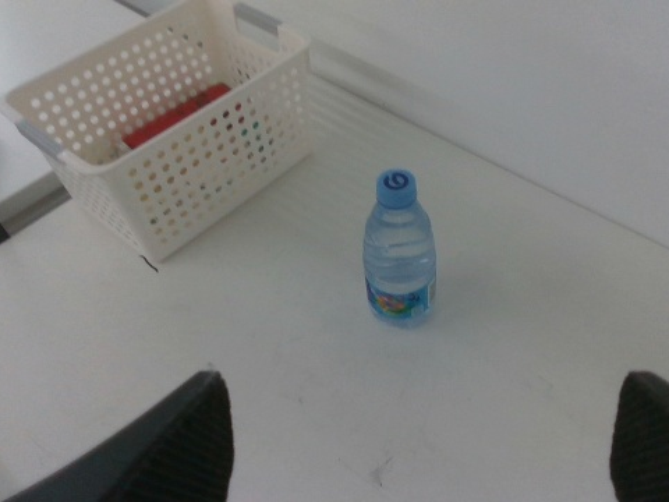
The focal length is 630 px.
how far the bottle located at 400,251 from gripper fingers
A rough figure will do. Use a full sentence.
The straight-line distance between the gripper tips and the bottle located at 400,251 is 0.39 m.
